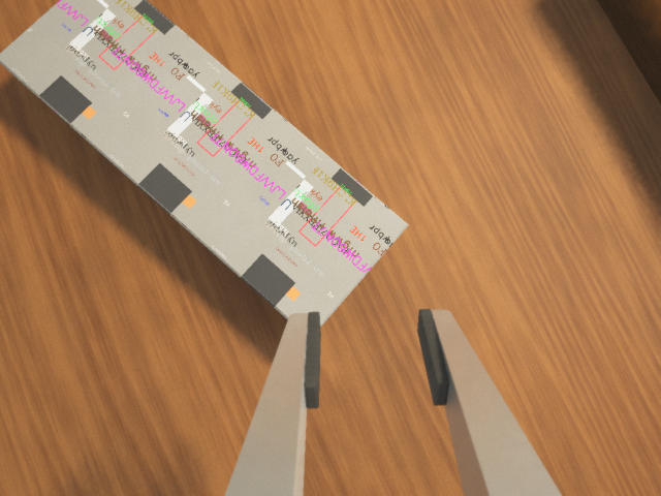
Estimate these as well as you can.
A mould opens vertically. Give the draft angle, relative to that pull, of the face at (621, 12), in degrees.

0 degrees

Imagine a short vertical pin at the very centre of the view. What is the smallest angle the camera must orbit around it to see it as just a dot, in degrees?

9 degrees

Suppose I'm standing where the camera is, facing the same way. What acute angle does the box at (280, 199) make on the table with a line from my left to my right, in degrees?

41 degrees

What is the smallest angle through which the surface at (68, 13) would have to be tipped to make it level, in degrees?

0 degrees

